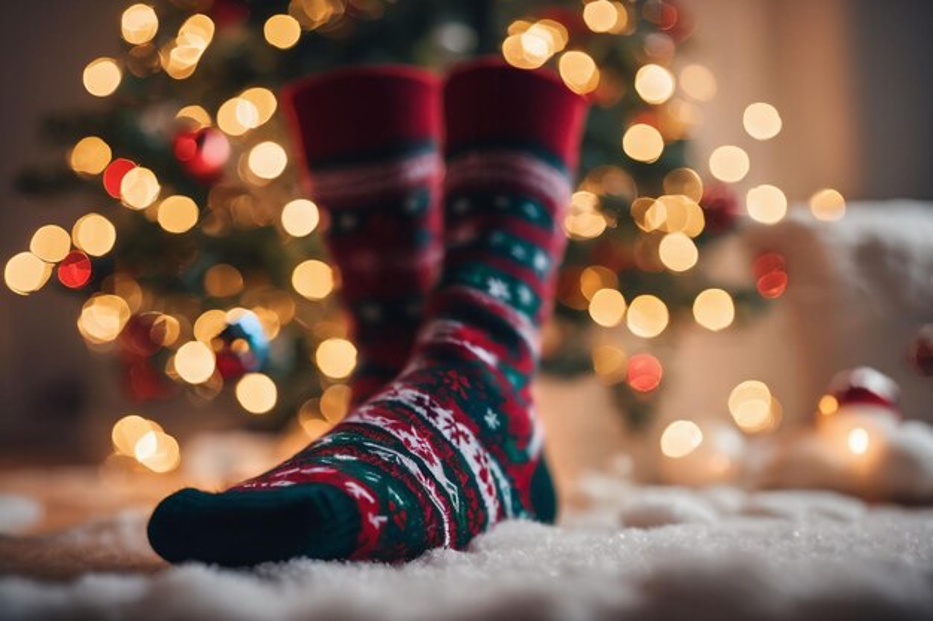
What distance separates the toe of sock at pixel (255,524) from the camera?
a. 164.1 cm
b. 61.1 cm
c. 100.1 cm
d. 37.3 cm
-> b
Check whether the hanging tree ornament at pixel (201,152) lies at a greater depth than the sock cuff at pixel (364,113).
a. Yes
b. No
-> a
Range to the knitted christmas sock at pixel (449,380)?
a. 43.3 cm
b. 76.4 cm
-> b
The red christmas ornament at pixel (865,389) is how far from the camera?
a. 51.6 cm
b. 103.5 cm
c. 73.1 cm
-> b
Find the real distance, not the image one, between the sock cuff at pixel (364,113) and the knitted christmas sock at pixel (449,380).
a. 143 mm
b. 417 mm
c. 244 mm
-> c
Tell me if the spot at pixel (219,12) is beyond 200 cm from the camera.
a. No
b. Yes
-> a
